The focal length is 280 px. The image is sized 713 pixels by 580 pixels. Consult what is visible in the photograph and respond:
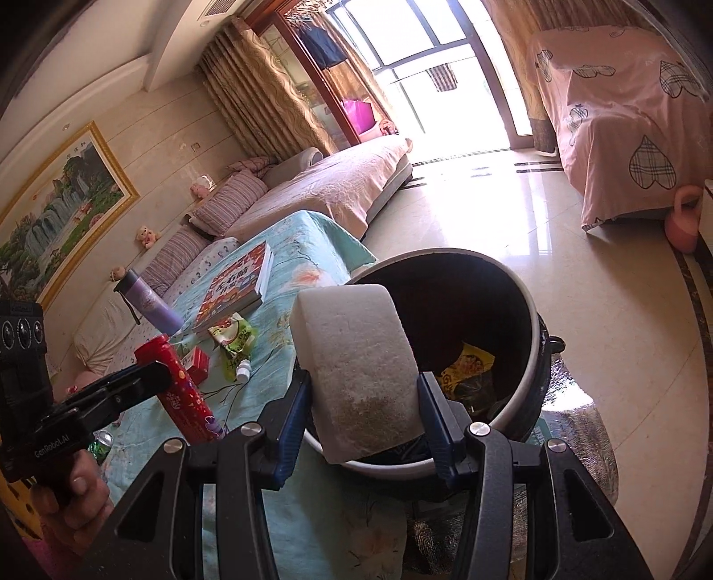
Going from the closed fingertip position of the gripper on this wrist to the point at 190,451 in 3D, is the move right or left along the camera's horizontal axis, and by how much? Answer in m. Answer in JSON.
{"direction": "left", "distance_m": 0.055}

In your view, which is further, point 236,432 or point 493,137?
point 493,137

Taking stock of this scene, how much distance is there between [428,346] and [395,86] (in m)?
3.70

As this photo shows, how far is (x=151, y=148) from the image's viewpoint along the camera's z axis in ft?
5.67

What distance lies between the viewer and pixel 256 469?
0.06 m

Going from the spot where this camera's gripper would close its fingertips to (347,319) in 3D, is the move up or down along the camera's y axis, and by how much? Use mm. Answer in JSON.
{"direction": "up", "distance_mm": 31}

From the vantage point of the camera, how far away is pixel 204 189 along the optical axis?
7.318 ft

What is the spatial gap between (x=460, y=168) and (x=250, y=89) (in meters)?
2.06

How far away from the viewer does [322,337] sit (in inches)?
4.53

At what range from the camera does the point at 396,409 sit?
10.6 cm

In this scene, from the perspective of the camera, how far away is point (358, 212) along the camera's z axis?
1.34 meters

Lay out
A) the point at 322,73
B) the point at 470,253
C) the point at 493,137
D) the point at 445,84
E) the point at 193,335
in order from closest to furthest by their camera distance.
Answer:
1. the point at 470,253
2. the point at 193,335
3. the point at 322,73
4. the point at 493,137
5. the point at 445,84

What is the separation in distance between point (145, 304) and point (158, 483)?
0.61 metres

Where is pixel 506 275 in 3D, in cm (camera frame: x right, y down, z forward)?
(10.9, -2.3, 18.7)

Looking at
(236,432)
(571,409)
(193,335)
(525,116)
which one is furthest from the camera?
(525,116)

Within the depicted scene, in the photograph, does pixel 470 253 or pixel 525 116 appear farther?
pixel 525 116

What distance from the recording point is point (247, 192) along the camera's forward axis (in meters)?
2.13

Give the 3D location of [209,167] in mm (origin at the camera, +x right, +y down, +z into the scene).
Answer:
(-1593, -1450, 2269)

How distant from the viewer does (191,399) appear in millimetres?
141

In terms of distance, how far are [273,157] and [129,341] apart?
7.231 feet

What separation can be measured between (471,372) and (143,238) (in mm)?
2659

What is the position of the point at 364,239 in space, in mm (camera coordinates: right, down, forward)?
(10, -370, 1491)

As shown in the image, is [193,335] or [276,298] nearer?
[276,298]

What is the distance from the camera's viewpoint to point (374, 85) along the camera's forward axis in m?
2.62

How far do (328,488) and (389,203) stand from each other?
5.747ft

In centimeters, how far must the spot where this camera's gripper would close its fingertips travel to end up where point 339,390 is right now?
2.7

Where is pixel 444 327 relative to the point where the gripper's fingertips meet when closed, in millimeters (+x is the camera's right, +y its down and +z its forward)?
(85, -14, 150)
